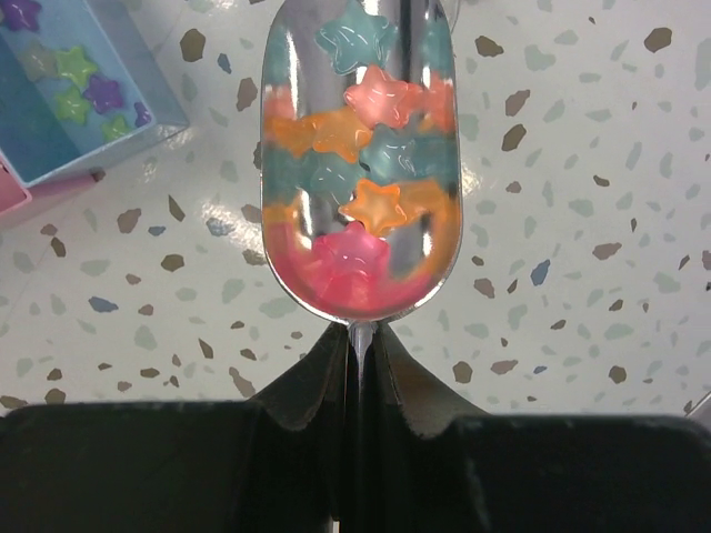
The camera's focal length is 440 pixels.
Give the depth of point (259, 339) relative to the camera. about 32.7 centimetres
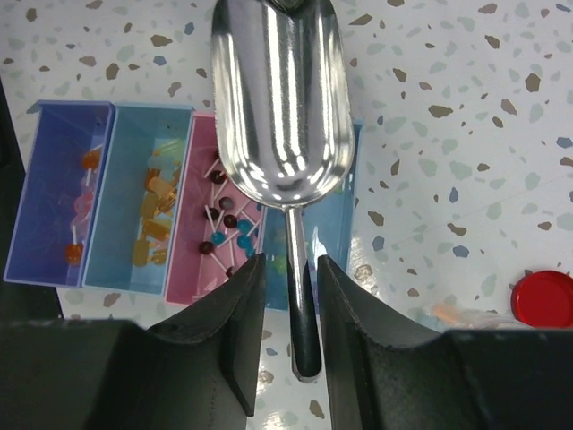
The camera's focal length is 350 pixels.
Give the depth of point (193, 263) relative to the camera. about 33.8 centimetres
